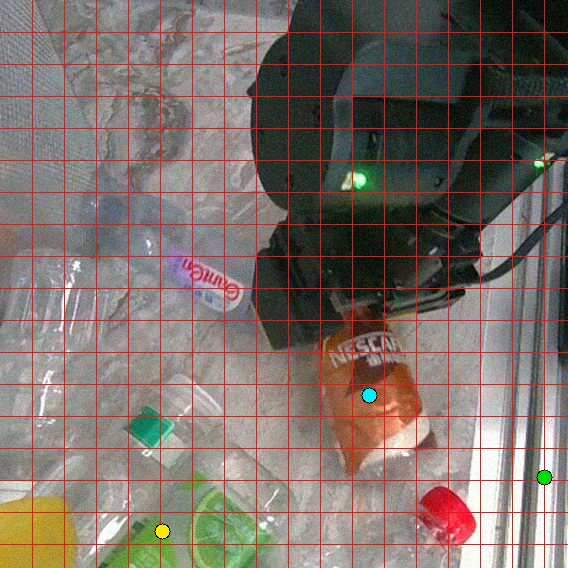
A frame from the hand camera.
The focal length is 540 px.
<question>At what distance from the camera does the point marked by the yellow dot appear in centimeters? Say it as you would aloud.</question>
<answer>Twenty-seven centimetres.</answer>
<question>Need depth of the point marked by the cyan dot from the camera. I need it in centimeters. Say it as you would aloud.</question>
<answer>Thirty-one centimetres.</answer>
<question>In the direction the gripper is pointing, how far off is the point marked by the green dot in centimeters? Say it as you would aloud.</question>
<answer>Twenty centimetres.</answer>
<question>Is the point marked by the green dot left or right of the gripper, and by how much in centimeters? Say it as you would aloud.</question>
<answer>Right: thirteen centimetres.</answer>
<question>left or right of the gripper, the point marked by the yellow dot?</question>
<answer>Left.</answer>
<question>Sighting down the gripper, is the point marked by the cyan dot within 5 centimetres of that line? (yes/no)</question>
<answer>No.</answer>
